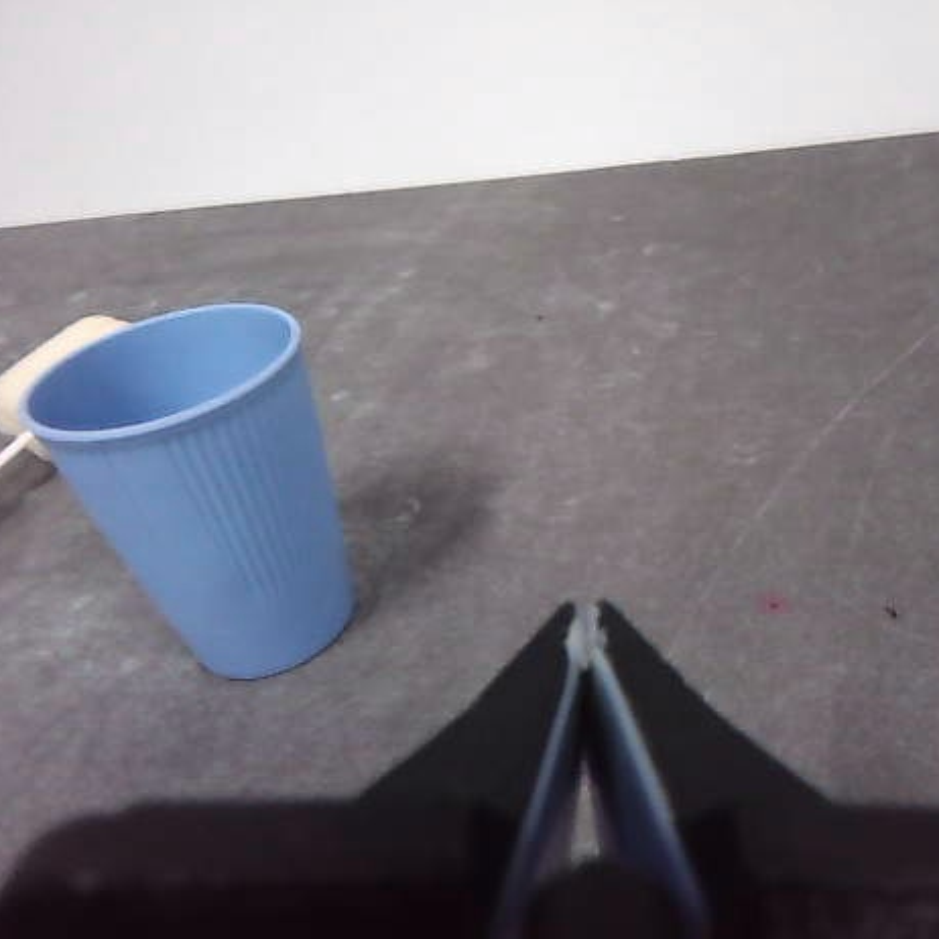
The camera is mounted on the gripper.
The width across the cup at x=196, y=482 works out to 7.0 centimeters.
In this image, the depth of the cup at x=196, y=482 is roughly 26.0 centimeters.
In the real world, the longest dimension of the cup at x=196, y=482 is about 12.4 centimeters.
